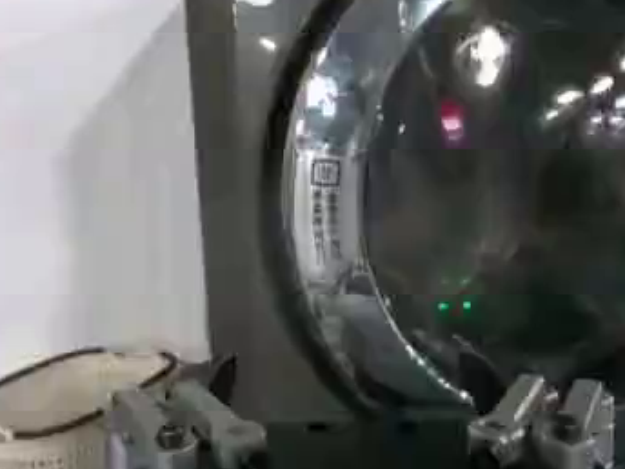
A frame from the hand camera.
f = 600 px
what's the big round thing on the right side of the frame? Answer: a dark glass door, like a washer or dryer's
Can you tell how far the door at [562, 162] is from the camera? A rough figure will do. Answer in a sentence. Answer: The estimated depth of the door at [562, 162] from the camera is 64cm.
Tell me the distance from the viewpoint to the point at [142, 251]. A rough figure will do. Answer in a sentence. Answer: Seen from the camera, the point at [142, 251] lies at a depth of 135cm.
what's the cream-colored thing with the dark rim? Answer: a basket
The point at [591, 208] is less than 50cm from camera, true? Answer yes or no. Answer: No
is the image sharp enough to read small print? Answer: No, it's too blurry and blocky to read small print.
